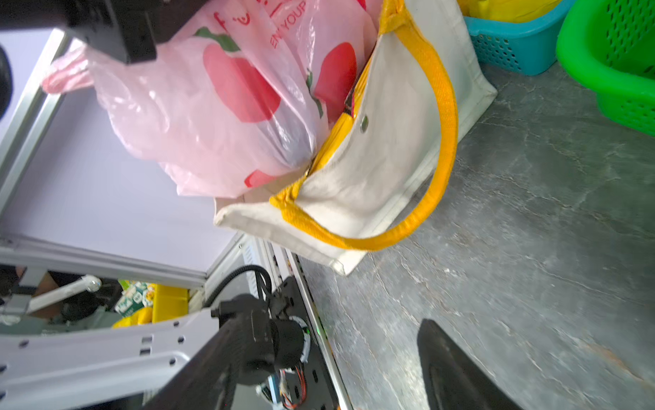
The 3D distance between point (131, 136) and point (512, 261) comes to 0.351m.
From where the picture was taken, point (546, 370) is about 0.213m away.
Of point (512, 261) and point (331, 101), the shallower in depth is point (331, 101).
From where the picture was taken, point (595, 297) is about 0.207m away.
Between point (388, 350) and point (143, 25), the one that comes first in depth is point (143, 25).
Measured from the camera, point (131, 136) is 0.158m away.
